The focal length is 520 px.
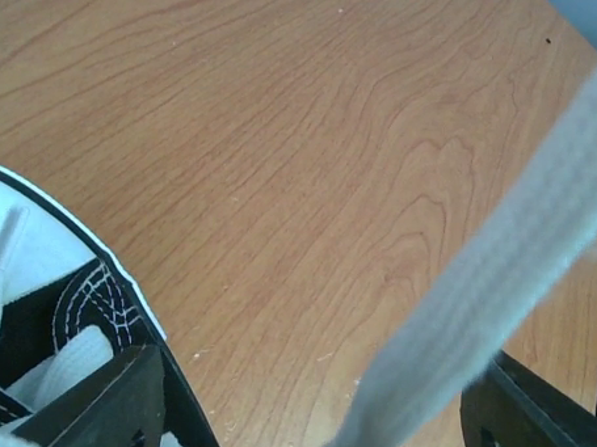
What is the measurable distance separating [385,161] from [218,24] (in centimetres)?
11.5

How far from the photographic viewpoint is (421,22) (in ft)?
1.194

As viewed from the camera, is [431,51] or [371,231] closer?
[371,231]

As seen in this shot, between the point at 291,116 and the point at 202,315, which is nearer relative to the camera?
the point at 202,315

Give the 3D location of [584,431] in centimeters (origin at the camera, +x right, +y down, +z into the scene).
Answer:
(3.6, 2.6, 6.4)

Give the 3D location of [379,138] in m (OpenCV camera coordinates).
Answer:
(0.046, -0.048, 0.288)

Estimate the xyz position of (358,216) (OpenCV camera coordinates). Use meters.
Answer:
(0.030, -0.004, 0.255)

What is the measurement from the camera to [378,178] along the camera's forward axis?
27.3cm

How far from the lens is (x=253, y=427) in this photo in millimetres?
188

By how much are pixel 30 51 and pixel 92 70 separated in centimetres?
2.4

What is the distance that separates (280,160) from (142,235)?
7.8 centimetres

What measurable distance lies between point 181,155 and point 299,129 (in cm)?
6.7

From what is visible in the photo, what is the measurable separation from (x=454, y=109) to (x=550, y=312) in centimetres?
14.0

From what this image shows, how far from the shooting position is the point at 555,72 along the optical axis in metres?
0.436

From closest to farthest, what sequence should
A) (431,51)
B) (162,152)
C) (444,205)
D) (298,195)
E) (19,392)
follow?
1. (19,392)
2. (162,152)
3. (298,195)
4. (444,205)
5. (431,51)

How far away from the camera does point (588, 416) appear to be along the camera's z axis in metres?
0.067

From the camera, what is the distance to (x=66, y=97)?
20.6 cm

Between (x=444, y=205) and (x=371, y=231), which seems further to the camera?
(x=444, y=205)

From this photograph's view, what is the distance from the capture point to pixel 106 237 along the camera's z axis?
191mm

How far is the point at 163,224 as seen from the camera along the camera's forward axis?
20.3cm

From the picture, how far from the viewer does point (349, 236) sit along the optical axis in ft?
0.809

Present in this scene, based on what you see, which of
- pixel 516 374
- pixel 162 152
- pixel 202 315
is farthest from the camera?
pixel 162 152

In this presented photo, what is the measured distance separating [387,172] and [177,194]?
0.120 meters
